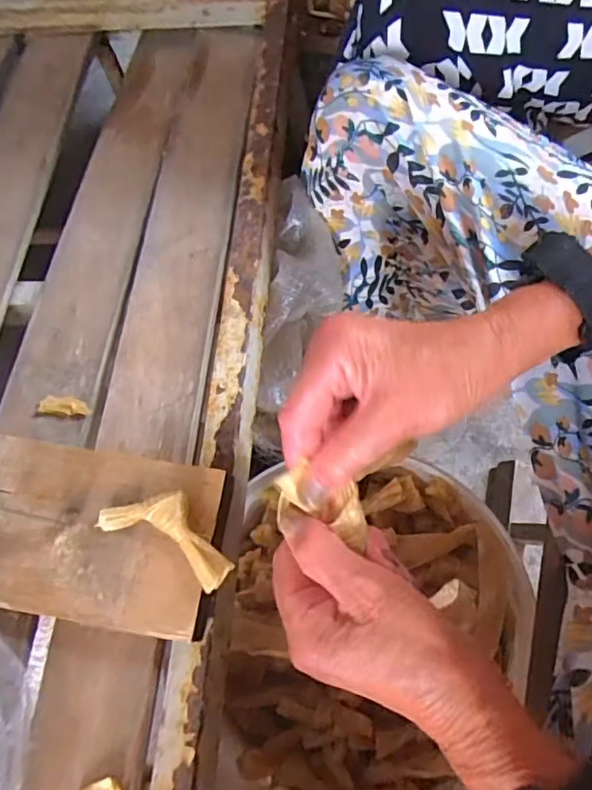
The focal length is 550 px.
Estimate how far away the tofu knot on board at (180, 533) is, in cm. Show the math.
Endpoints: (99, 510), (222, 583)
Physical size ≈ 7.4 cm
Size in pixels = √((222 - 99)² + (583 - 510)²) = 143 px
Distance = focal length × physical size / size in pixels = 550 × 7.4 / 143 = 28.5 cm
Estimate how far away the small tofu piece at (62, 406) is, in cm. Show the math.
Endpoints: (35, 406), (90, 408)
Physical size ≈ 3.4 cm
Size in pixels = √((90 - 35)² + (408 - 406)²) = 55 px
Distance = focal length × physical size / size in pixels = 550 × 3.4 / 55 = 34.0 cm
